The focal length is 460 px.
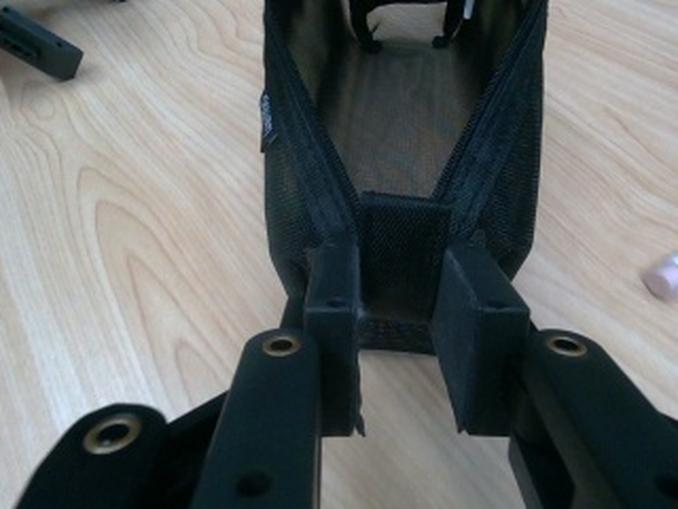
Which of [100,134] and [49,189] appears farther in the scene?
[100,134]

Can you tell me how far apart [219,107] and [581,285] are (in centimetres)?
19.8

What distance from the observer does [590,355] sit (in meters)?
0.068

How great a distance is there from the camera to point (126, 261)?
0.640 ft

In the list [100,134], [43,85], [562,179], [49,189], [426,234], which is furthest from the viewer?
[43,85]

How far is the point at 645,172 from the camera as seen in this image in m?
0.200

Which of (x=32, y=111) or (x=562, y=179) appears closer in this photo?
(x=562, y=179)

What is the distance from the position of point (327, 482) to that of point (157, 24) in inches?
11.94

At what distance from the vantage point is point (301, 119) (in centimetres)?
11.1

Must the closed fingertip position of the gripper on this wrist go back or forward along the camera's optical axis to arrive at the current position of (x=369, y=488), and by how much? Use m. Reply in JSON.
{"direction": "forward", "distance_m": 0.024}

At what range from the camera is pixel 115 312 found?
181 mm

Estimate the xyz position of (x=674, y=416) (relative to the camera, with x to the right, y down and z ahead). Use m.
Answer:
(0.106, 0.051, 0.141)

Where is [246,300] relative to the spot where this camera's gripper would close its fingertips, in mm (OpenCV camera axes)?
(-47, 11, 67)

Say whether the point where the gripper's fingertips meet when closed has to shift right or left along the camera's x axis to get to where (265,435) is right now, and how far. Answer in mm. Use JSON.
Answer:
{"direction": "left", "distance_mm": 20}

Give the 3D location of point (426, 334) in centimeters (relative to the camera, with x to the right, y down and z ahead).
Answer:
(2.7, 2.4, 14.1)

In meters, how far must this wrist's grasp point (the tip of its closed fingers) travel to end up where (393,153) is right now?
0.119

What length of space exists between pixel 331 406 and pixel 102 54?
0.301 metres

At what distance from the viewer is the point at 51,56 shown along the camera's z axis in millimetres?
260

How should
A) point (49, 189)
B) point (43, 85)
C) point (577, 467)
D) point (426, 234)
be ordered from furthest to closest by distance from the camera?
point (43, 85)
point (49, 189)
point (426, 234)
point (577, 467)

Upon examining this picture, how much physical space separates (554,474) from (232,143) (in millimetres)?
207

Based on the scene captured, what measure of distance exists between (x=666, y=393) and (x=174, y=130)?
24.1cm

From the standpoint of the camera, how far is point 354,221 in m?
0.097

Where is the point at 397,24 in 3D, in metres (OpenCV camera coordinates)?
(0.035, -0.136, 0.270)

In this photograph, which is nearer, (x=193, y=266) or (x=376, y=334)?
(x=376, y=334)

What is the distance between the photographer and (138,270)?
0.192 metres

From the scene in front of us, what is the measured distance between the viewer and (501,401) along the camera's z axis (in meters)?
0.078

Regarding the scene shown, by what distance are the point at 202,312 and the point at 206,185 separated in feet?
0.223
